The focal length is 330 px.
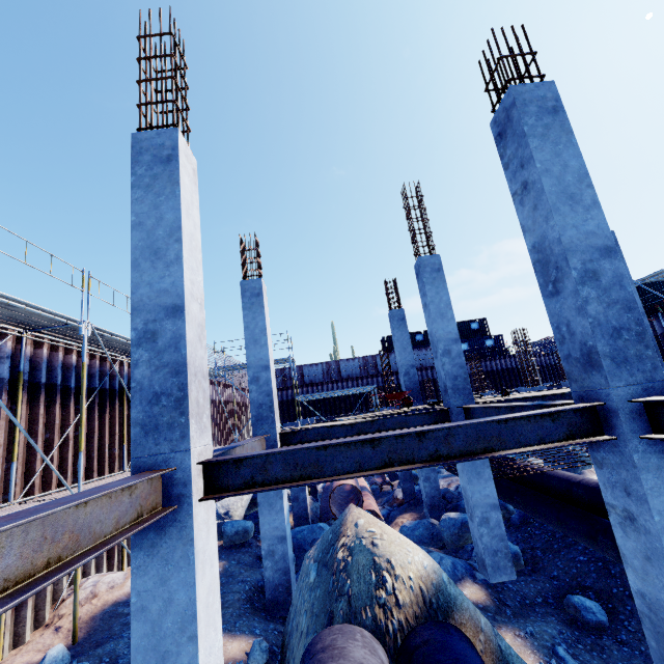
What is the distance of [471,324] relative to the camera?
39281 millimetres

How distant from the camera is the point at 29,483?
307 inches

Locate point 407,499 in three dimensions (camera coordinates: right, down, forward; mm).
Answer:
(3848, 8572, 16984)

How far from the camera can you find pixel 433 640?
3.54 metres

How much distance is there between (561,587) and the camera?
7.98 m

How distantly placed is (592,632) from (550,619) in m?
0.72

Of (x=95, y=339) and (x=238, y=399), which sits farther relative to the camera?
(x=238, y=399)

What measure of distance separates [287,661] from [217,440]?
1651cm

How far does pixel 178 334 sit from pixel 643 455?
16.3ft

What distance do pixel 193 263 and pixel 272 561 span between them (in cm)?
698

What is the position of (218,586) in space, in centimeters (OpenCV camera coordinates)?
(-123, 275, 359)

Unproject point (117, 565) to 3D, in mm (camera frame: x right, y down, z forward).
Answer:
(-6806, 7432, 10547)

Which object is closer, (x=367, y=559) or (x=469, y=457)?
(x=469, y=457)

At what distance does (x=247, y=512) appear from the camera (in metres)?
14.0

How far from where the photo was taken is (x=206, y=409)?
3.96m

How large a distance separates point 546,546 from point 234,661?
340 inches

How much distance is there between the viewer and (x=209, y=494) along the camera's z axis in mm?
3539

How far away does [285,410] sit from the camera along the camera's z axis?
106 ft

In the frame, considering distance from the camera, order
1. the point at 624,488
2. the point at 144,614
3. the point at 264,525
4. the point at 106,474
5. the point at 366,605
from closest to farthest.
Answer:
the point at 144,614 → the point at 624,488 → the point at 366,605 → the point at 264,525 → the point at 106,474

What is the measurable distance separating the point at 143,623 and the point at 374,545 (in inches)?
112

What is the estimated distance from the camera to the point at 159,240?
3.94 metres

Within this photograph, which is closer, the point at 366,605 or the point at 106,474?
the point at 366,605

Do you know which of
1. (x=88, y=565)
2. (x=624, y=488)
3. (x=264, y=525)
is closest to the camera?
(x=624, y=488)
